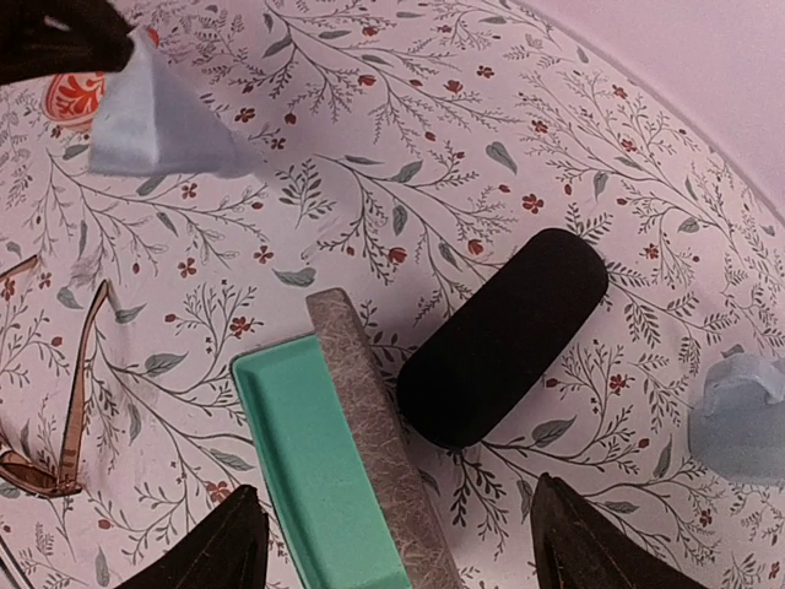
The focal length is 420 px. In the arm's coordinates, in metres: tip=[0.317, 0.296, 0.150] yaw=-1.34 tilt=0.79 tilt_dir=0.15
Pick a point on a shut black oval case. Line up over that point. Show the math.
Shut black oval case: pixel (503, 338)
Spot straight below the gripper: (388, 482)
Error right in the image ≈ 0.066 m
Error up in the image ≈ 0.068 m
Image right, in the arm's axes = (cos(yaw), sin(yaw)) = (cos(-1.34), sin(-1.34)) = (0.229, -0.973)
Image up, in the arm's axes = (-sin(yaw), cos(yaw)) = (0.973, 0.229)
Move = error right · image right + error up · image up = 0.066 · (0.229, -0.973) + 0.068 · (0.973, 0.229) = (0.081, -0.049) m
New position = tip + move = (0.317, 0.296) + (0.081, -0.049) = (0.398, 0.247) m
Distance to move = √(0.081² + (-0.049)²) = 0.095 m
Already lined up (within 0.02 m)? 0.095 ≥ 0.02, so no
